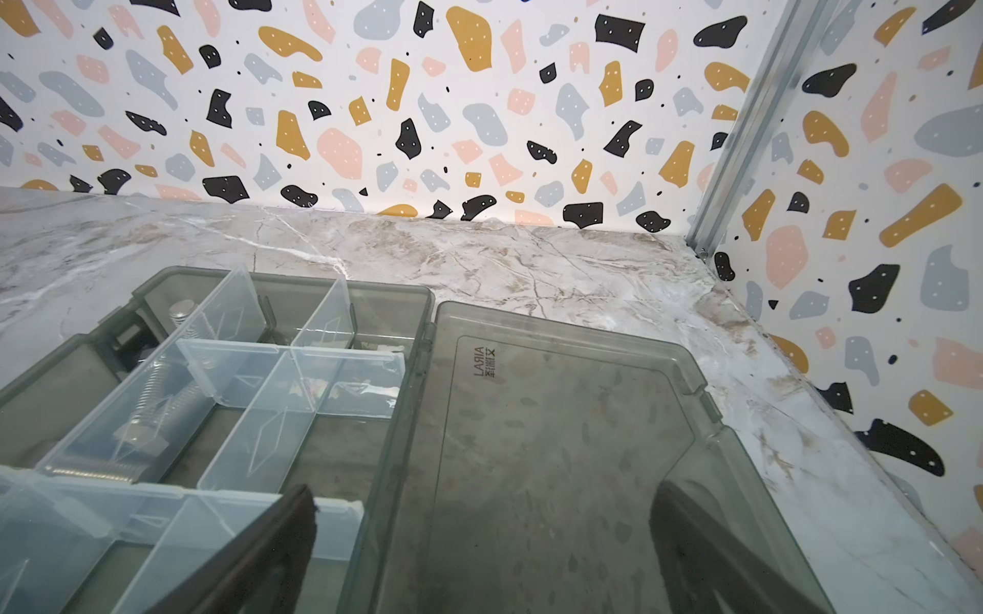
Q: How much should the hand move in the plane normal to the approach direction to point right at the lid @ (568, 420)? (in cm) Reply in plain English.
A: To center the lid @ (568, 420) on the tool axis, the gripper moves 5.8 cm to the right and 8.2 cm down.
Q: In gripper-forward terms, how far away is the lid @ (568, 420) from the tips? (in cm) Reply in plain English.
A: 11.2 cm.
